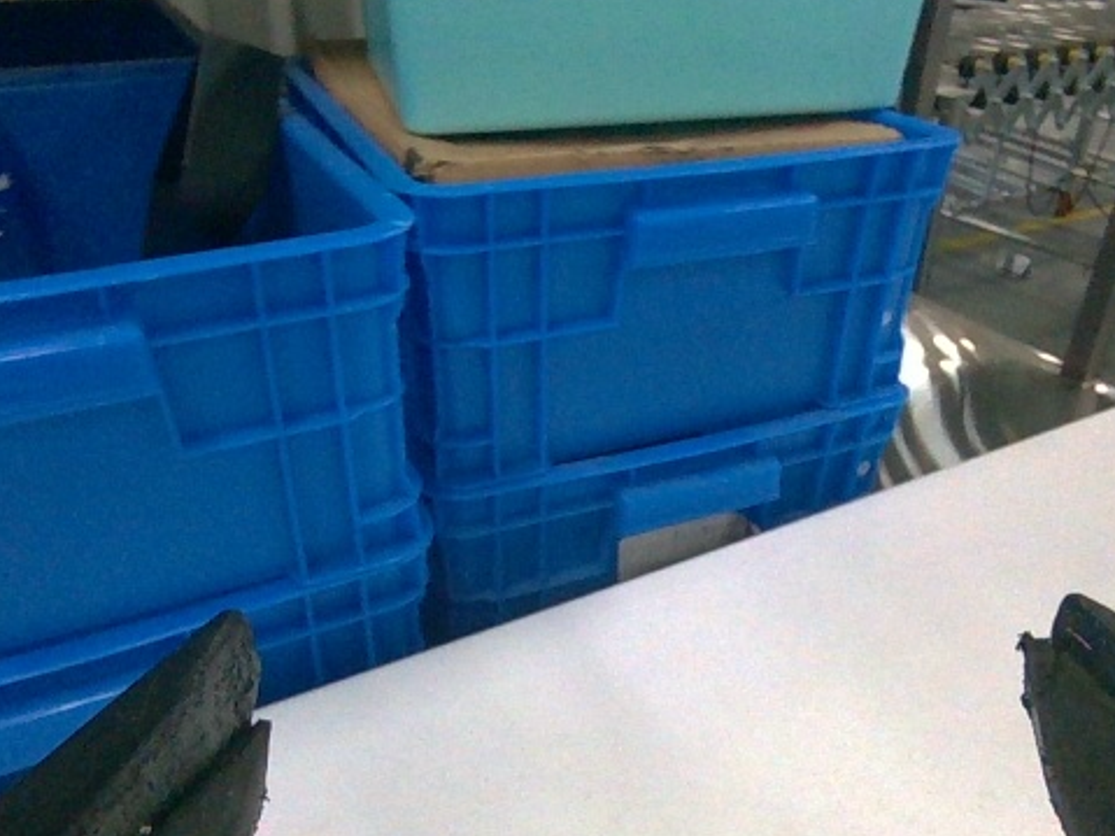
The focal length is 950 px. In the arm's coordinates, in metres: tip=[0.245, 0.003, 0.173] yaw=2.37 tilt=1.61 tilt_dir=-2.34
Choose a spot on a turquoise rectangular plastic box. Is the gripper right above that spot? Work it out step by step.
Turquoise rectangular plastic box: pixel (510, 17)
Spot straight below the gripper: below the image
Offset right in the image ~ -0.036 m
Offset up in the image ~ 0.438 m
Image right, in the arm's axes = (cos(yaw), sin(yaw)) = (cos(2.37), sin(2.37)) = (-0.717, 0.697)
Image up, in the arm's axes = (-sin(yaw), cos(yaw)) = (-0.697, -0.717)
Move = offset right * image right + offset up * image up = -0.036 * (-0.717, 0.697) + 0.438 * (-0.697, -0.717) = (-0.279, -0.339) m
Goal = tip + move = (0.245, 0.003) + (-0.279, -0.339) = (-0.034, -0.336) m
Length of the move = sqrt((-0.279)**2 + (-0.339)**2) = 0.439 m
Lined up (within 0.02 m)? 0.439 >= 0.02, so no
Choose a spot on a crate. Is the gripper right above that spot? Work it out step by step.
Crate: pixel (527, 546)
Spot straight below the gripper: below the image
Offset right in the image ~ -0.033 m
Offset up in the image ~ 0.348 m
Image right, in the arm's axes = (cos(yaw), sin(yaw)) = (cos(2.37), sin(2.37)) = (-0.717, 0.697)
Image up, in the arm's axes = (-sin(yaw), cos(yaw)) = (-0.697, -0.717)
Move = offset right * image right + offset up * image up = -0.033 * (-0.717, 0.697) + 0.348 * (-0.697, -0.717) = (-0.219, -0.273) m
Goal = tip + move = (0.245, 0.003) + (-0.219, -0.273) = (0.026, -0.270) m
Length of the move = sqrt((-0.219)**2 + (-0.273)**2) = 0.350 m
Lined up (within 0.02 m)? 0.350 >= 0.02, so no
